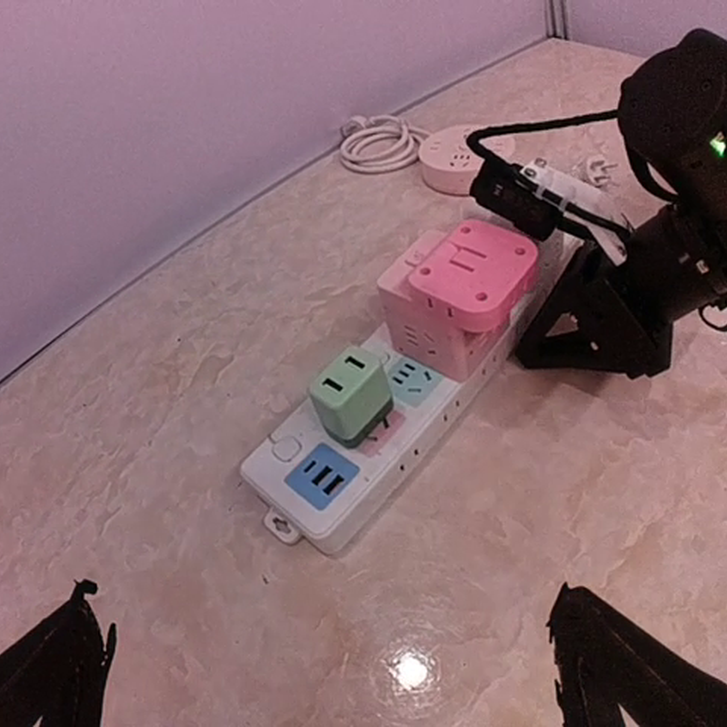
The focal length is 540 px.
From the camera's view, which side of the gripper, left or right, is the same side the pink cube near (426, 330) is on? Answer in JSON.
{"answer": "right"}
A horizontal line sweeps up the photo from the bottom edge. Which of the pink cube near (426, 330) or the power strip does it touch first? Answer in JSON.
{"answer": "the power strip"}
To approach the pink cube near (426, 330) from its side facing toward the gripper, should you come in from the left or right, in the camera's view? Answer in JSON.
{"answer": "left"}
